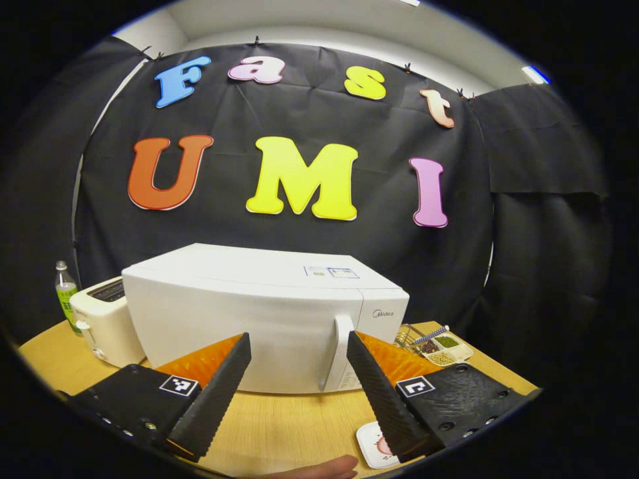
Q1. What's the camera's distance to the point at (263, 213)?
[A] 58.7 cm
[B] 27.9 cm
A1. A

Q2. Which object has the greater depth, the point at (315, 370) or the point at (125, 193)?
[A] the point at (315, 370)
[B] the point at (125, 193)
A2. B

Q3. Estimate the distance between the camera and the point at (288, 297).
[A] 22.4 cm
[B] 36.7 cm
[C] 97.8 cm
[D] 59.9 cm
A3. A

